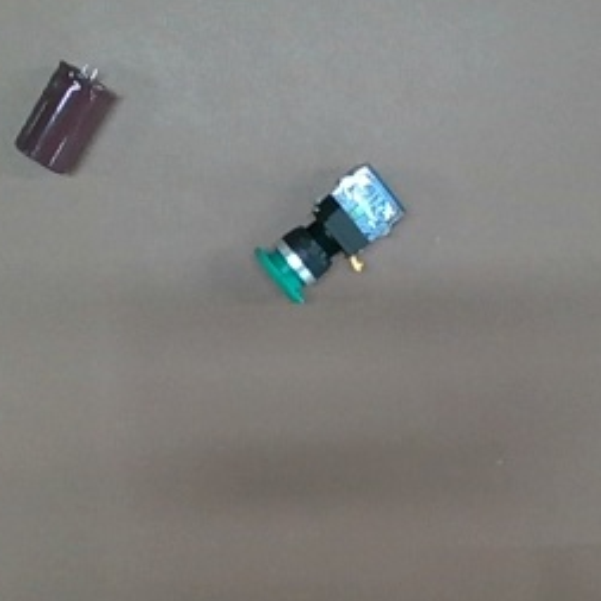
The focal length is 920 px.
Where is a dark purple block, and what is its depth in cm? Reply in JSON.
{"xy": [77, 100], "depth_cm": 47.1}
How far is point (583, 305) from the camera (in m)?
0.52
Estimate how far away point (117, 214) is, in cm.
50.7
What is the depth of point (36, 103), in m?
0.49
